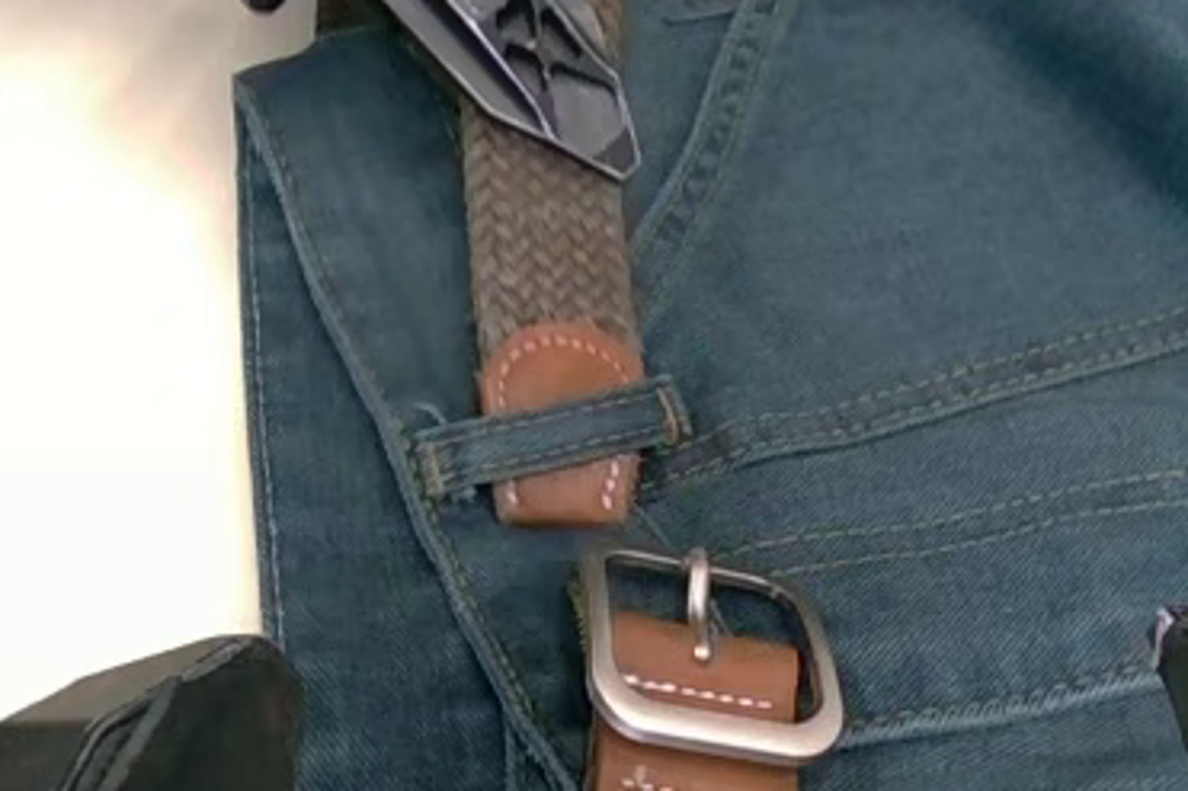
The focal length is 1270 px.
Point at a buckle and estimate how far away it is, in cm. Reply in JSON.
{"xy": [654, 722], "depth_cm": 17.7}
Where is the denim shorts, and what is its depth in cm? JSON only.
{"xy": [1151, 225], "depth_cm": 27.1}
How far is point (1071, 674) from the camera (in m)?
0.207
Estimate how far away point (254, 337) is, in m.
0.241
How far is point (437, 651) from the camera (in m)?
0.207
